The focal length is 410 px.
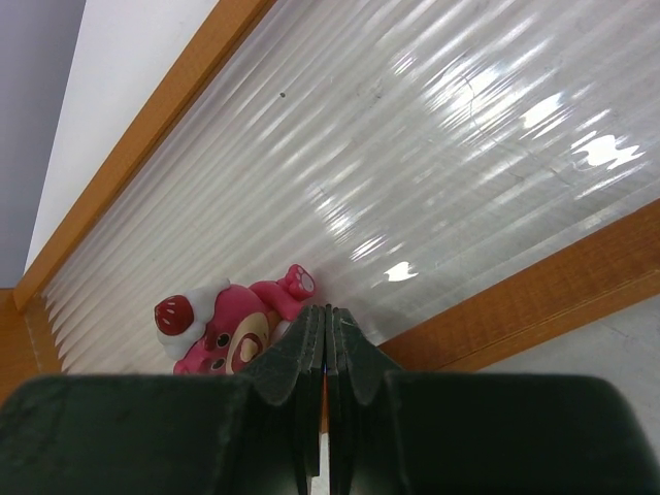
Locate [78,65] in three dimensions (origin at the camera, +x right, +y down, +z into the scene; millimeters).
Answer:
(-190, -138, 306)

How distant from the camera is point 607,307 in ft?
0.34

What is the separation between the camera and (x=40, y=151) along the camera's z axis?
1.254 ft

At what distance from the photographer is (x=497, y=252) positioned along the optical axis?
133mm

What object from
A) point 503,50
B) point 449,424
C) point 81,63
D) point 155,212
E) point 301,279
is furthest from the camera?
point 81,63

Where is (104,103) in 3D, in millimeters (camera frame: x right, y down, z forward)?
(-155, -99, 280)

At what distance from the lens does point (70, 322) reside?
0.30 meters

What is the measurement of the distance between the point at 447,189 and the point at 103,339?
0.814ft

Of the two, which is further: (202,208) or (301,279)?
(202,208)

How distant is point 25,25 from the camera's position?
33.5cm

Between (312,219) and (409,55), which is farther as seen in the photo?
(312,219)

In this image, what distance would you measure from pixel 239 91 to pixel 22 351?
0.27 metres

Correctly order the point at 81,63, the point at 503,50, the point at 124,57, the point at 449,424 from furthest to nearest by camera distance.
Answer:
the point at 81,63 > the point at 124,57 > the point at 503,50 > the point at 449,424

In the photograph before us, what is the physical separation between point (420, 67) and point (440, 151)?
1.31 inches

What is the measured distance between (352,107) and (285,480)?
14.2 cm

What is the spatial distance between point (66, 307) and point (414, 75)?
0.30m

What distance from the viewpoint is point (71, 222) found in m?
0.28

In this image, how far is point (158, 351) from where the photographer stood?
23.7 cm

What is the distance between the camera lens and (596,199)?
0.385 feet

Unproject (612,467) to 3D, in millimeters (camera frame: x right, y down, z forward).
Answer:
(20, 16, 28)

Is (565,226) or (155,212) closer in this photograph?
(565,226)

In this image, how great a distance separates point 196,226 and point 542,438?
0.21 meters

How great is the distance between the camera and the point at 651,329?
111 mm
